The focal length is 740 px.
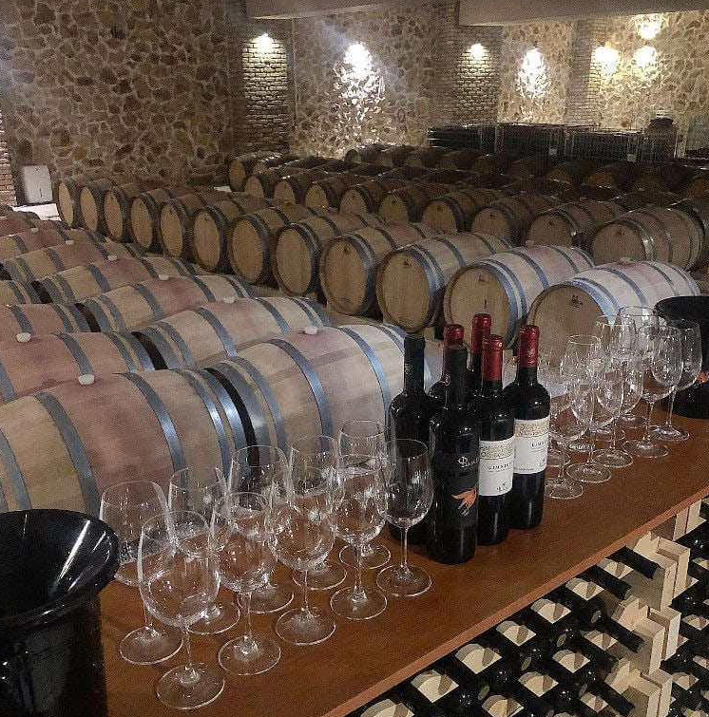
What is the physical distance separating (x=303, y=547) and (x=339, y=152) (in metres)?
11.8

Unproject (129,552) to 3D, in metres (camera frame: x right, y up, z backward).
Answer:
(-0.40, -0.35, -1.33)

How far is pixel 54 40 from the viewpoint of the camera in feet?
30.0

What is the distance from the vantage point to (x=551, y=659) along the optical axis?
1.72m

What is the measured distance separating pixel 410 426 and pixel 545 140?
27.4 ft

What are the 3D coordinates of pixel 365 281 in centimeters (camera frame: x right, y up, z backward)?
(7, 49, -477)

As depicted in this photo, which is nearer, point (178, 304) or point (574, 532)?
point (574, 532)

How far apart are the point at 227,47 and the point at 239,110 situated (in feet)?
2.91

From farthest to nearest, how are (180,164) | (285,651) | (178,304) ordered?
(180,164)
(178,304)
(285,651)

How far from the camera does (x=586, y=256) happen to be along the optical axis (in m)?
4.09

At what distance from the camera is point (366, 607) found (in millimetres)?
1373

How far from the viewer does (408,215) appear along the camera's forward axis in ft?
20.7

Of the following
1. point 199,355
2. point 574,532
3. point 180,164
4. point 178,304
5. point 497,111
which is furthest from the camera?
point 497,111

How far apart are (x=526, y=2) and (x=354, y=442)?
37.3 feet

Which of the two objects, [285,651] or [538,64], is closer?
[285,651]

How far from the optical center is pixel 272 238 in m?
5.44

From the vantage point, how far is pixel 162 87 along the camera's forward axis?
10320mm

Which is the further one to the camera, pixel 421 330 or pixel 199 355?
pixel 421 330

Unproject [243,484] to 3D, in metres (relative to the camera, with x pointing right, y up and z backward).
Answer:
(-0.20, -0.23, -1.37)

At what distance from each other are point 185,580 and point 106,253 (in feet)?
11.8

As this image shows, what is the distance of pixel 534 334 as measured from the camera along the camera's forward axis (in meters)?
1.55

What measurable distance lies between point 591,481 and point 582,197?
490 centimetres

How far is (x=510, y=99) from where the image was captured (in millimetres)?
14128
